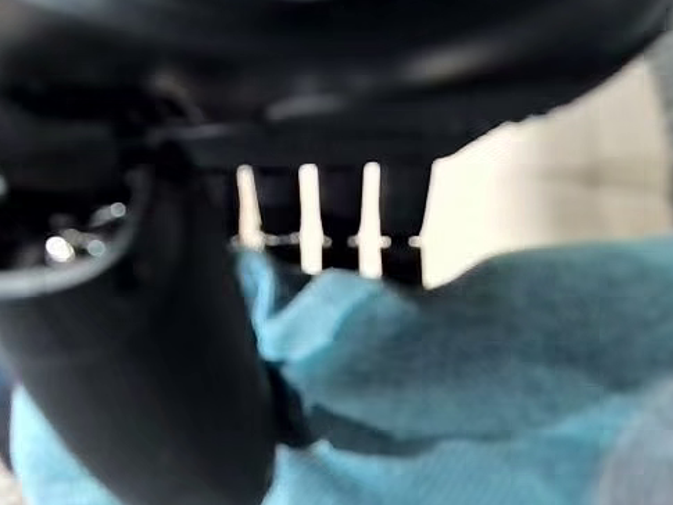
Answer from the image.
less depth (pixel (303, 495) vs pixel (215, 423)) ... pixel (215, 423)
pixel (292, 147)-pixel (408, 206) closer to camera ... pixel (292, 147)
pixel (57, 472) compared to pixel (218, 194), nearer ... pixel (218, 194)
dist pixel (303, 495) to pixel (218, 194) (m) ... 0.079
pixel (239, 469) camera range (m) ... 0.090
